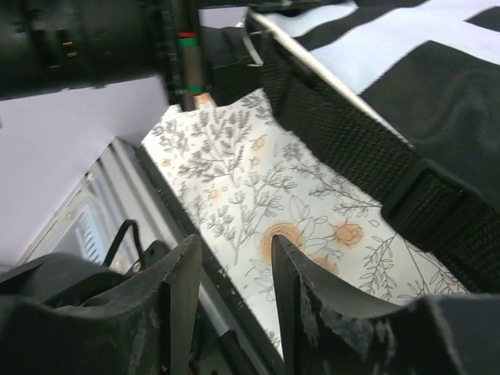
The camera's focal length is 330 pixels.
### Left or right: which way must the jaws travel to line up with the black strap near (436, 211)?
That's right.

